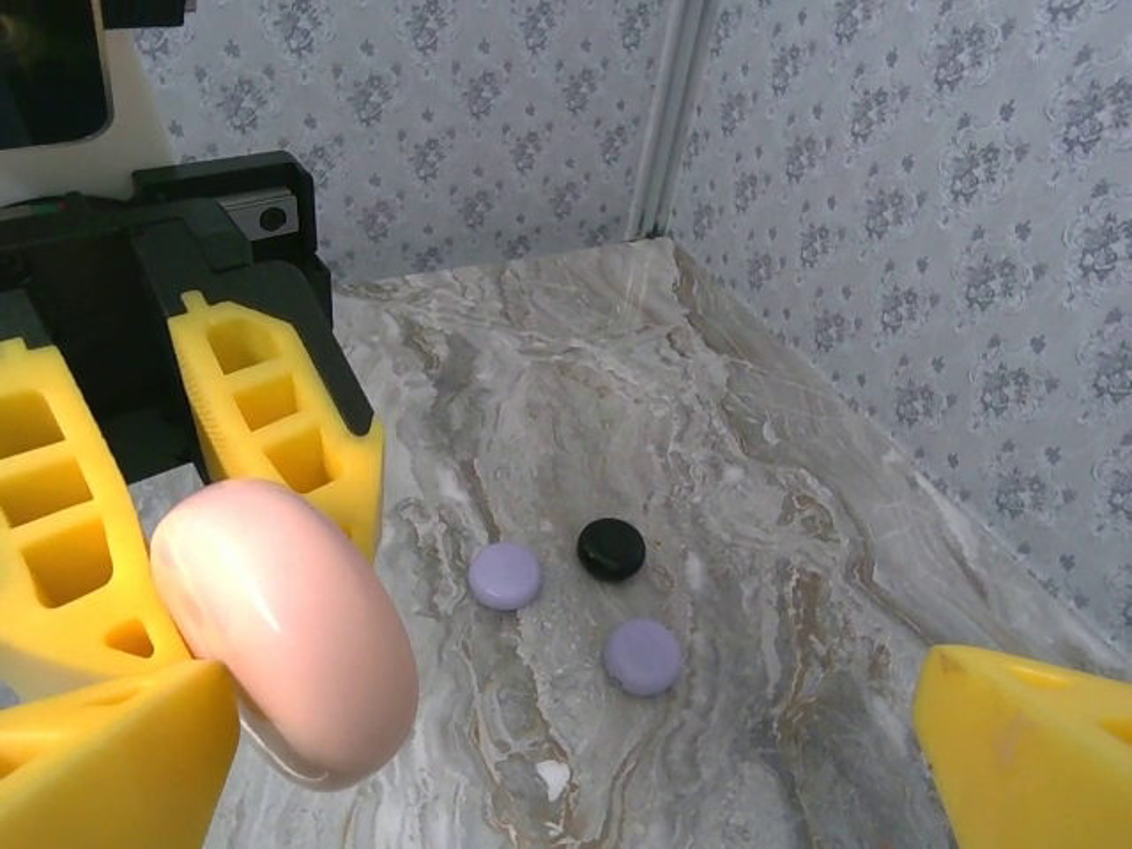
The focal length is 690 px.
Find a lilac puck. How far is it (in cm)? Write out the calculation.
Location: (642, 658)
Edge pixels: (615, 629), (672, 685)
Apparent size = √((672 − 615)² + (685 − 629)²) = 80 px
Physical size ≈ 4.8 cm
Distance from the camera = focal length × physical size ÷ apparent size = 690 × 4.8 ÷ 80 = 41.4 cm
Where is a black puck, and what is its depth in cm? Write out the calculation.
Location: (611, 547)
Edge pixels: (577, 550), (644, 550)
Apparent size = 644 − 577 = 67 px
Physical size ≈ 4.8 cm
Distance from the camera = focal length × physical size ÷ apparent size = 690 × 4.8 ÷ 67 = 49.4 cm
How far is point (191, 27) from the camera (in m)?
0.568
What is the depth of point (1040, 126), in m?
0.487
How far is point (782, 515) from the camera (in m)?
0.559
